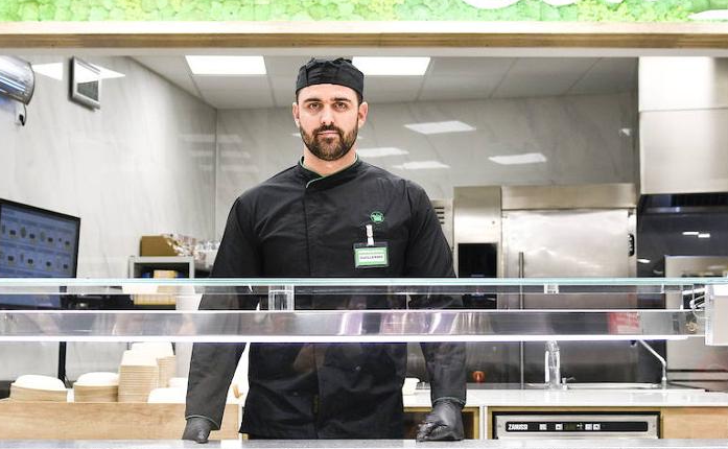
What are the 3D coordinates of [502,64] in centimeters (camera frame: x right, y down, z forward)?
(97, -112, 744)

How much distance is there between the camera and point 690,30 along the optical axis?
4071mm

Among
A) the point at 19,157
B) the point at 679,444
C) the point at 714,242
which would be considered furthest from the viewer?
the point at 714,242

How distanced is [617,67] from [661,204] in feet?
3.49

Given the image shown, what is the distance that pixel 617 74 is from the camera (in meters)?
7.81

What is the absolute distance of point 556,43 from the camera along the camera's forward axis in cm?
417

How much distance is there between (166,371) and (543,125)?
5.43m

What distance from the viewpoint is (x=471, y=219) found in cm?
777

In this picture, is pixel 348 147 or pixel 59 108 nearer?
pixel 348 147

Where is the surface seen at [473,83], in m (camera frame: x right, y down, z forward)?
(0.83, -1.07, 8.04)

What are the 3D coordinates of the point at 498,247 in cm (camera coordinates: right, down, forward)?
(98, 17, 773)

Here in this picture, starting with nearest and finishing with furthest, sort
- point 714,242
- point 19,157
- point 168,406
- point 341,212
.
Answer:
point 341,212
point 168,406
point 19,157
point 714,242

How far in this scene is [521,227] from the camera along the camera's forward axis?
303 inches

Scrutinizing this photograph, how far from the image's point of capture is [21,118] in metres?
6.06

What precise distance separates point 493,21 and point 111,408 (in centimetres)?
203

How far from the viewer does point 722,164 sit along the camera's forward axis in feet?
21.8

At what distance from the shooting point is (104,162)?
6982mm

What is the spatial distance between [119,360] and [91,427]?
0.30m

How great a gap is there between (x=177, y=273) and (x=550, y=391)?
288 cm

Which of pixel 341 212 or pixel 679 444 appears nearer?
pixel 679 444

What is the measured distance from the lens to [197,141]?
853 centimetres

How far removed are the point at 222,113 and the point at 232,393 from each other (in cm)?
603

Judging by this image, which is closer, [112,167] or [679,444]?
[679,444]
